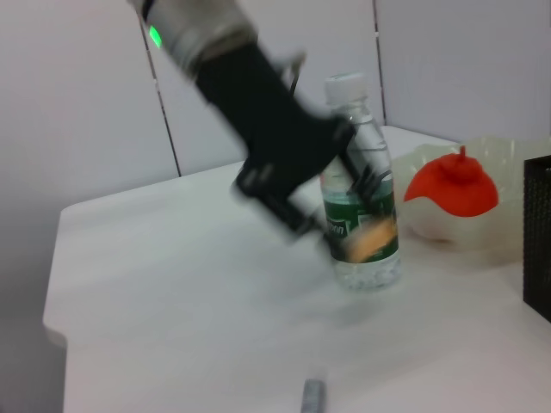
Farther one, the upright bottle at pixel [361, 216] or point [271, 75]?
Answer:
The upright bottle at pixel [361, 216] lies farther out.
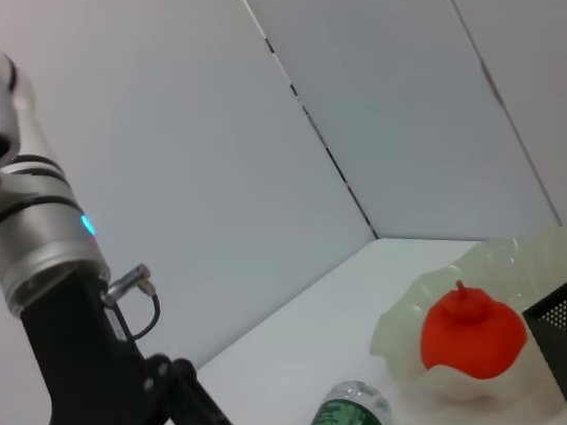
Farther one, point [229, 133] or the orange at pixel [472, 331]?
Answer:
Point [229, 133] lies farther out.
